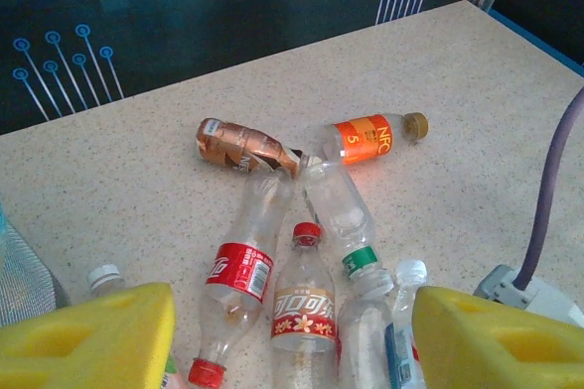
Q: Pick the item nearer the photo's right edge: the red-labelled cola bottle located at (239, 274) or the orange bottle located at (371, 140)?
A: The orange bottle
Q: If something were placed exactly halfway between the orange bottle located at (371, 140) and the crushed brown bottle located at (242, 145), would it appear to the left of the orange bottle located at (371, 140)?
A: Yes
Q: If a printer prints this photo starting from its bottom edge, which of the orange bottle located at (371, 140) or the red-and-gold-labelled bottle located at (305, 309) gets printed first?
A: The red-and-gold-labelled bottle
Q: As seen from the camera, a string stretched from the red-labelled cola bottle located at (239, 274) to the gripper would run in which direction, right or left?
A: Right
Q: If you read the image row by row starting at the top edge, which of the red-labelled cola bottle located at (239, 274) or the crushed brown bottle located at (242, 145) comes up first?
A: The crushed brown bottle
